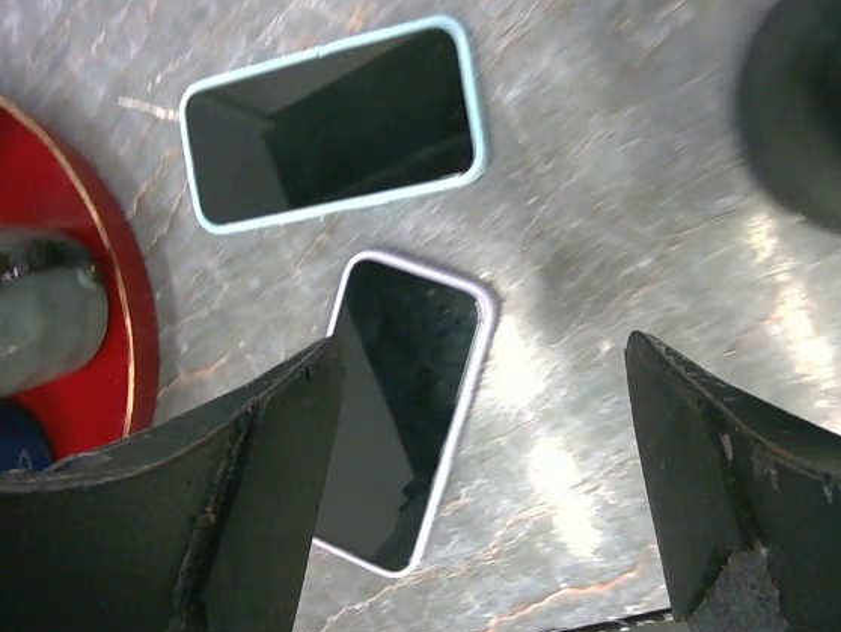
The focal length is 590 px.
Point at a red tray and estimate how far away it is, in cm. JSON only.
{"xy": [113, 305], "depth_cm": 31.7}
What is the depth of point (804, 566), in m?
0.065
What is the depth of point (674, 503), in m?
0.110
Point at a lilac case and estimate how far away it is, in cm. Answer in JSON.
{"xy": [403, 412], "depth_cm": 28.1}
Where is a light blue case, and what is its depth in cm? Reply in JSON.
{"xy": [332, 125], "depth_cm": 27.7}
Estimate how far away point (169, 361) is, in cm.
32.1
